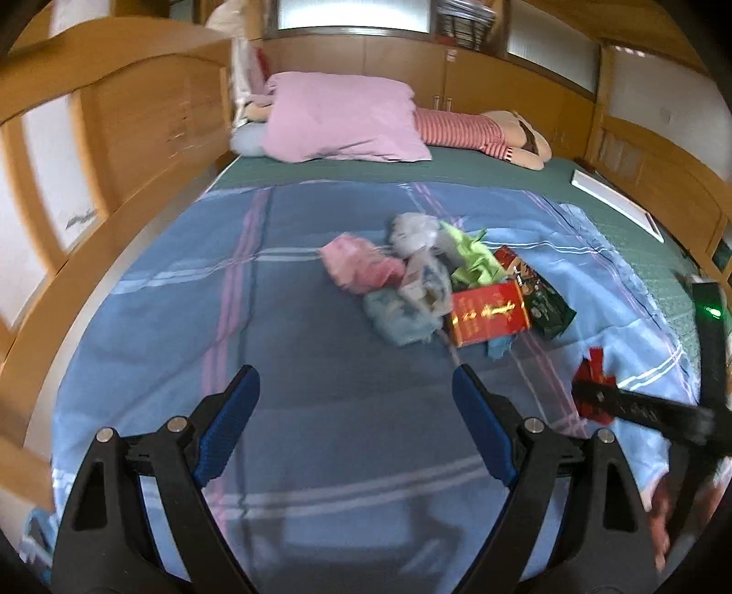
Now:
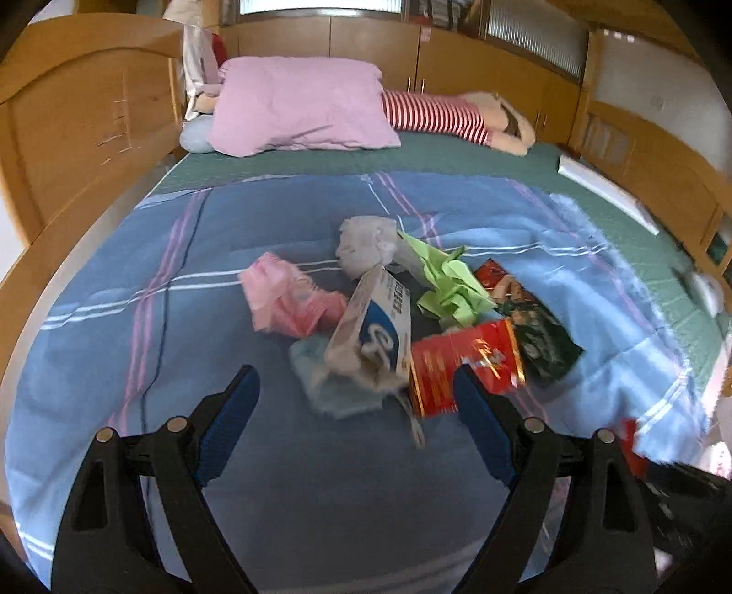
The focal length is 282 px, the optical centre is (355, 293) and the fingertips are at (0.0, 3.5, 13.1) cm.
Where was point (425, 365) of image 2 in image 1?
[461, 309]
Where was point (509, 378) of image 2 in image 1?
[519, 321]
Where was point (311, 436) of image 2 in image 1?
[379, 357]
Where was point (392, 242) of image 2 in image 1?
[434, 231]
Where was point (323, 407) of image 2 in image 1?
[390, 336]
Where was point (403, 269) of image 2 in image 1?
[441, 251]
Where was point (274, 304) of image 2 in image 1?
[351, 268]
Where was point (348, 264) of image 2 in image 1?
[401, 247]
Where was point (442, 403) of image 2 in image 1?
[472, 336]
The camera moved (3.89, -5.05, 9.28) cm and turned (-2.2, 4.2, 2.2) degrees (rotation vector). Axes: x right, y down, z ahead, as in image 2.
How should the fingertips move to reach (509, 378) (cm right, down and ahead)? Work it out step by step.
In image 1: (519, 321)
Lens distortion: too large to triangulate
Depth by eye ≈ 18.1 cm
Right of the camera ≈ 11.6 cm
Down from the camera ≈ 6.3 cm
From the fingertips = (right, down, depth) - fingertips = (11.6, 6.3, 18.1) - (0.0, 3.5, 13.1) = (11.6, 2.8, 5.0) cm
Between the fingers? no
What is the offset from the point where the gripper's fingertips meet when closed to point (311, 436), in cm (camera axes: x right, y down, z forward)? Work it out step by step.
In image 1: (379, 357)
Lens distortion: too large to triangulate
Depth by eye ≈ 18.3 cm
Right of the camera ≈ -3.2 cm
Down from the camera ≈ 10.3 cm
From the fingertips = (right, down, depth) - fingertips = (-3.2, 10.3, 18.3) - (0.0, 3.5, 13.1) = (-3.2, 6.8, 5.2) cm
Between the fingers? no
